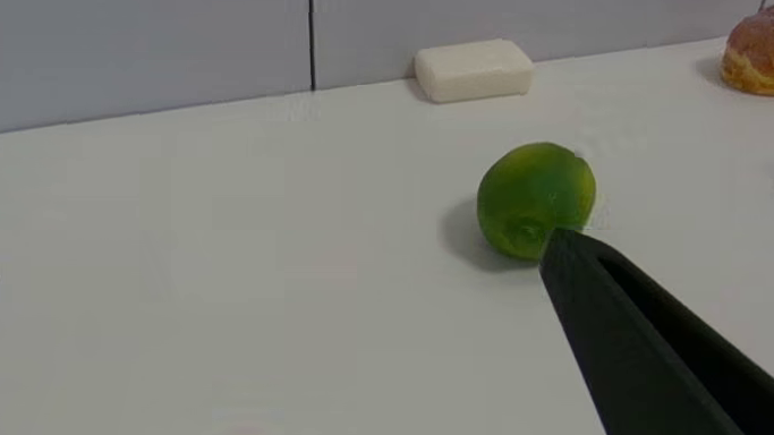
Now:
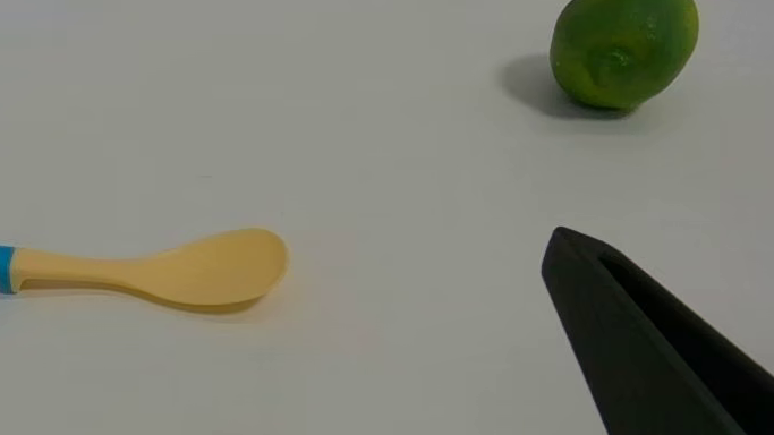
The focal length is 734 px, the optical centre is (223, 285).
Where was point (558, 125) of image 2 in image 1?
[491, 280]
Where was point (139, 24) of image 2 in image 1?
[126, 208]
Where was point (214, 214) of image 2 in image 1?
[214, 420]
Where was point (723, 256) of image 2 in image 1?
hidden
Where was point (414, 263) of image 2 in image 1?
out of view
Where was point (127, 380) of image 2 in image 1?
out of view
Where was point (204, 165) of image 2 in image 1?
[200, 367]
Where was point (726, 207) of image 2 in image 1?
hidden
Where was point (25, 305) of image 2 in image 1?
out of view
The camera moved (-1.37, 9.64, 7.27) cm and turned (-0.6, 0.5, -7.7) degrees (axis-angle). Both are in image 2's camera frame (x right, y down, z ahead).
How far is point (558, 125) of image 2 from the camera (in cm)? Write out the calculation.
Match in image 1: (491, 280)
Lens distortion: small
Without the rotation = (491, 280) rotated by (0.6, -0.5, 7.7) degrees = (483, 308)
Parallax in y = 308 − 125 = 183 px
Pixels from centre = 308 − 285 = 23 px
Depth = (focal length × move down − pixels from centre × move ahead) / parallax = (734 × 9.64 − 23 × 7.27) / 183 = (7075.76 − 167.21) / 183 = 6908.55 / 183 = 37.8 cm
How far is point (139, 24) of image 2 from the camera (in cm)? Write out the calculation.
Match in image 1: (126, 208)
Lens distortion: small
Without the rotation = (126, 208) rotated by (0.6, -0.5, 7.7) degrees = (131, 187)
Parallax in y = 187 − 24 = 163 px
Pixels from centre = 187 − 285 = -98 px
Depth = (focal length × move down − pixels from centre × move ahead) / parallax = (734 × 9.64 − (-98) × 7.27) / 163 = (7075.76 − (-712.46)) / 163 = 7788.22 / 163 = 47.8 cm
